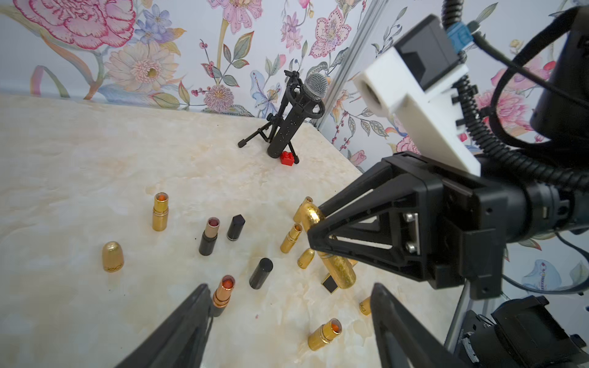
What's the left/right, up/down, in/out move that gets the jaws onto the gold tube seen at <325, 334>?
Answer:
right: 4.1 centimetres, down: 18.5 centimetres and forward: 8.3 centimetres
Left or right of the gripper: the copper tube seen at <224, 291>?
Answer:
left
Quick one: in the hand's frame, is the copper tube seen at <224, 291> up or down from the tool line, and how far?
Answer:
down: 11.6 centimetres
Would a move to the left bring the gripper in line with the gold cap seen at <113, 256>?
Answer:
yes
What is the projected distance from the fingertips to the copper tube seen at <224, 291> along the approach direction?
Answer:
8.6 centimetres
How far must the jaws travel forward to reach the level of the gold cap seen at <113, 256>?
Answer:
10.9 centimetres
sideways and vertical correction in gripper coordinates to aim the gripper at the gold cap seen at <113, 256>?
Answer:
left: 20.2 centimetres and down: 9.1 centimetres
